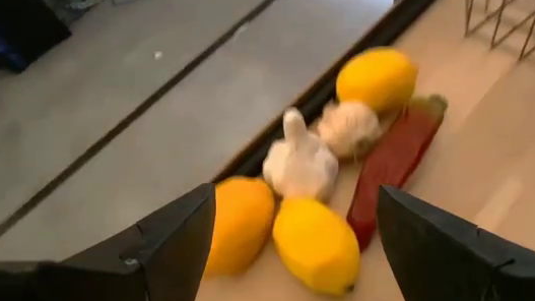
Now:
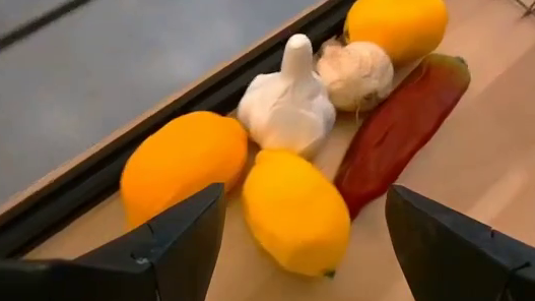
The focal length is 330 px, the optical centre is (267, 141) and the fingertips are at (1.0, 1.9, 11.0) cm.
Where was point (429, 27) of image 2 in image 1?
[399, 81]
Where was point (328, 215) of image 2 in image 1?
[338, 239]
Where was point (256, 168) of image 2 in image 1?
[280, 214]
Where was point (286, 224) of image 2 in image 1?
[306, 251]
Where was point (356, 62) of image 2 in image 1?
[343, 120]
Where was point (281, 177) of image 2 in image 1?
[298, 216]
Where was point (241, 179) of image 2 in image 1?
[271, 225]
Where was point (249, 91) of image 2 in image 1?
[267, 156]
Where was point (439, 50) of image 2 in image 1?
[416, 94]
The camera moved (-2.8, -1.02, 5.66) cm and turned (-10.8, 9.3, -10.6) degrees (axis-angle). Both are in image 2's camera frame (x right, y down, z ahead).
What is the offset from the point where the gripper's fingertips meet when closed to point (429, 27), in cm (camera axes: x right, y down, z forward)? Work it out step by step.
Same point in image 1: (399, 81)
Lens distortion: small
Without the rotation = (399, 81) rotated by (10.8, -9.3, 10.6) degrees = (359, 40)
Parallax in x = 359 - 429 = -70 px
Pixels from centre = 359 - 267 = 92 px
Depth = (focal length * move right - pixels from centre * move ahead) / parallax = (330 * (-2.8) - 92 * 5.66) / (-70) = (-924 - 520.72) / (-70) = -1444.72 / (-70) = 20.6 cm
Right of the camera = (x - centre x) * depth / focal length = (429 - 267) * 20.6 / 330 = 10.1 cm
Down from the camera = (y - centre y) * depth / focal length = (27 - 141) * 20.6 / 330 = -7.1 cm
Offset = (right, down, depth) - fingertips = (10.1, -7.1, 20.6) - (1.0, 1.9, 11.0) = (9.1, -9.0, 9.6) cm
Would closing now pinch that exact spot? no
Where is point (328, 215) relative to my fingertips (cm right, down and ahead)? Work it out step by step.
Same point in image 1: (338, 239)
Lens distortion: small
Without the rotation = (338, 239) rotated by (10.8, -9.3, 10.6) degrees = (269, 179)
Parallax in x = 269 - 328 = -59 px
Pixels from centre = 269 - 267 = 2 px
Depth = (focal length * move right - pixels from centre * move ahead) / parallax = (330 * (-2.8) - 2 * 5.66) / (-59) = (-924 - 11.32) / (-59) = -935.32 / (-59) = 15.9 cm
Right of the camera = (x - centre x) * depth / focal length = (328 - 267) * 15.9 / 330 = 2.9 cm
Down from the camera = (y - centre y) * depth / focal length = (215 - 141) * 15.9 / 330 = 3.6 cm
Offset = (right, down, depth) - fingertips = (2.9, 3.6, 15.9) - (1.0, 1.9, 11.0) = (1.9, 1.7, 4.9) cm
Would closing now pinch that exact spot? no
